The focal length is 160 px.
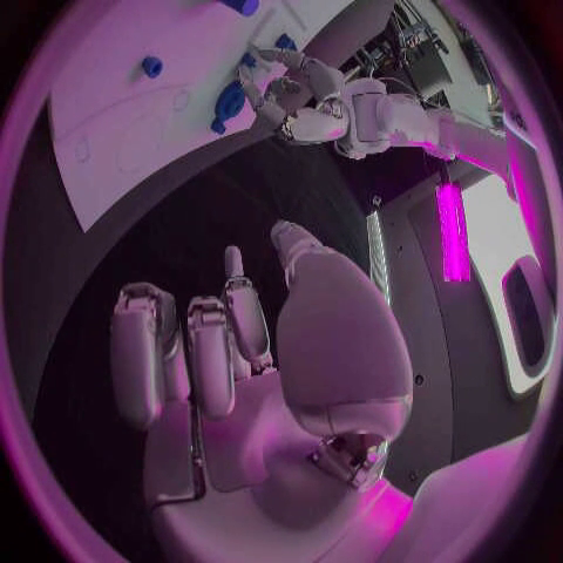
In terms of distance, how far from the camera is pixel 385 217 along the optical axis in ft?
7.765

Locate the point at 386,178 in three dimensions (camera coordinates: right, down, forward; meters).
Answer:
(1.962, -1.477, 2.252)

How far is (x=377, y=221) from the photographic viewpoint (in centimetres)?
247.3

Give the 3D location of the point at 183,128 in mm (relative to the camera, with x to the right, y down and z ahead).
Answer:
(-133, -171, 158)

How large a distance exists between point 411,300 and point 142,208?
2.189m

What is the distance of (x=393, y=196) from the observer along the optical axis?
92.93 inches

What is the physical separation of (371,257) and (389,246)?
1.072ft

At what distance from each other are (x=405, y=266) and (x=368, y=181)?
147.7 cm

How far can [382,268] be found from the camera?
1955mm

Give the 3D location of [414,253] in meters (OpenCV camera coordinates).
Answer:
(1.831, -0.284, 1.650)

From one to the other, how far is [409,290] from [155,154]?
2.231 metres

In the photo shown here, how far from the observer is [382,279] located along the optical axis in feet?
6.145

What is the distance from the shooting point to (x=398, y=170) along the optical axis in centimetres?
208.9

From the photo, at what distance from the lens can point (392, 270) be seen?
1.824m

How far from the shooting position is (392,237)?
2.070 metres

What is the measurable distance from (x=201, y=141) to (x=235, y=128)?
109mm

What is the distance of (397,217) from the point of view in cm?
215.2
